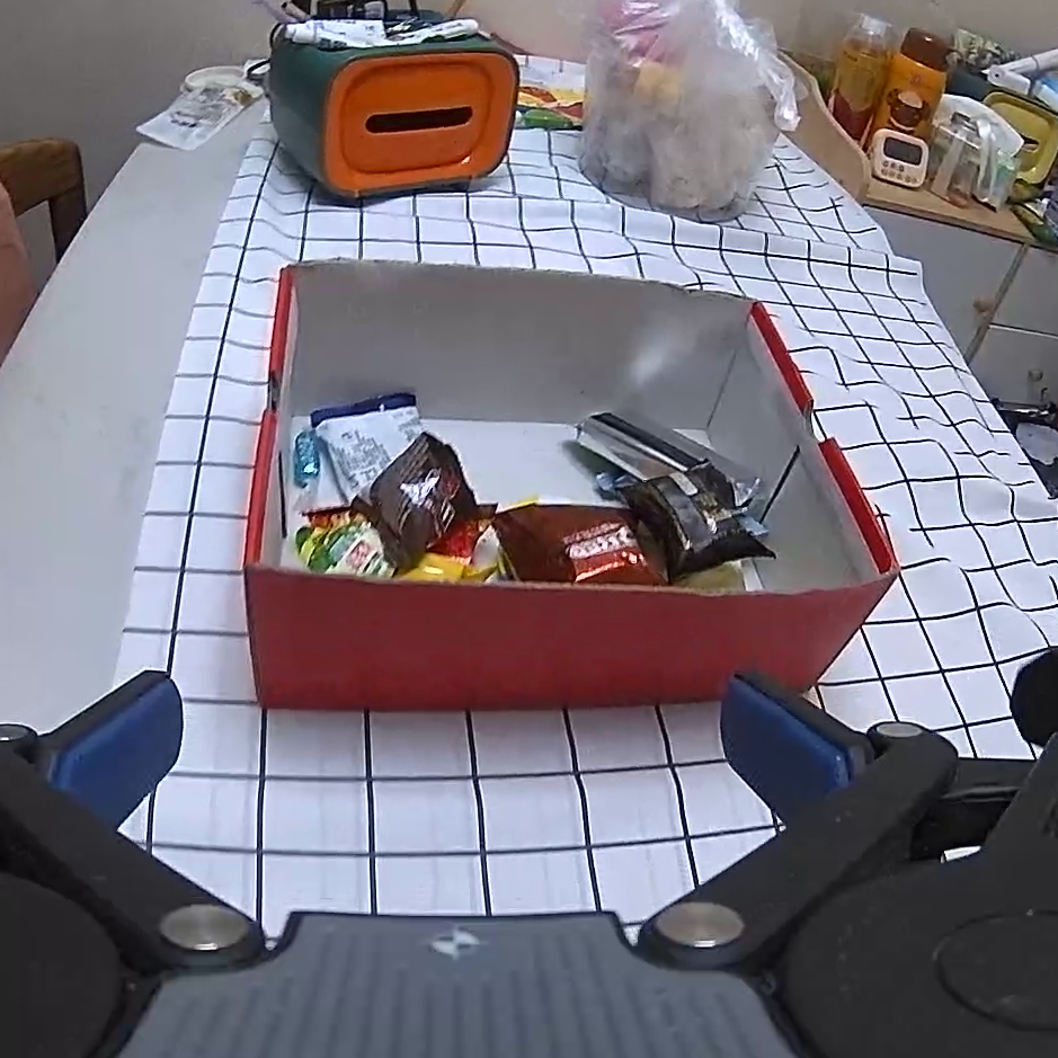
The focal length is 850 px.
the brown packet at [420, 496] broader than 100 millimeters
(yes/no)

No.

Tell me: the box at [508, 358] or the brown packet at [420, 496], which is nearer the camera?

Weighing the box at [508, 358] against the brown packet at [420, 496] for camera distance, the nearer is the brown packet.

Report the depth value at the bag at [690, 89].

The bag at [690, 89] sits 686 millimeters from the camera.

